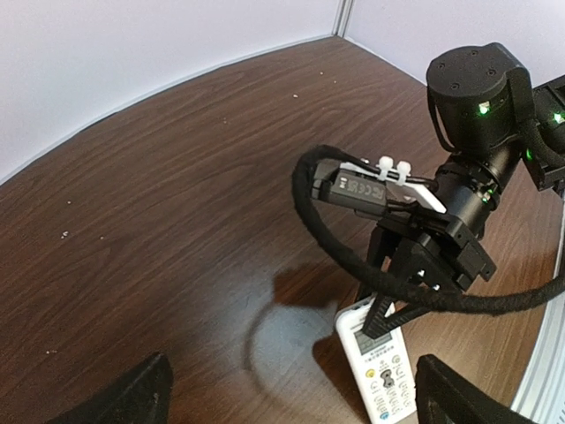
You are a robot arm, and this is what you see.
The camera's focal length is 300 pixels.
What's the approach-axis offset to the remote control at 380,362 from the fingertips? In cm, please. Approx. 8.8 cm.
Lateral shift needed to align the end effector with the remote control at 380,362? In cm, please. Should be 7.2 cm to the right.
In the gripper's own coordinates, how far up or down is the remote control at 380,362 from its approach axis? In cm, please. It's 10.9 cm down.
